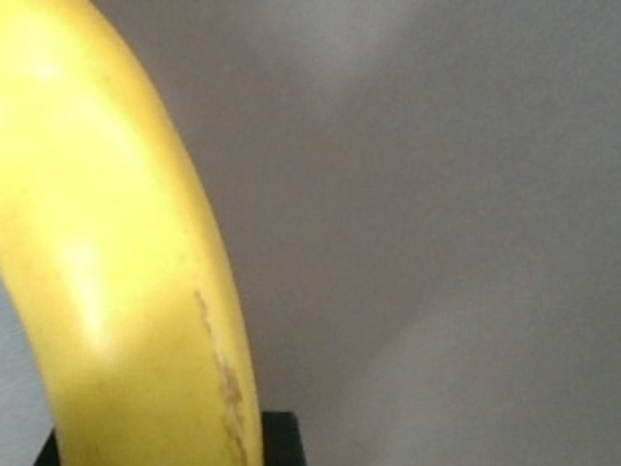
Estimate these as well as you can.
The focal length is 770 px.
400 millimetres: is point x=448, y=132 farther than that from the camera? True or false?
False
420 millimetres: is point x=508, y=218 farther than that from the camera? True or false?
False
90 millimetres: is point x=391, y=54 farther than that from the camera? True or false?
True
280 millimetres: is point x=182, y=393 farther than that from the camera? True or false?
False
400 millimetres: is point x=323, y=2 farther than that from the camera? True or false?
False
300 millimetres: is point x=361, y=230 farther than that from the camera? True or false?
False
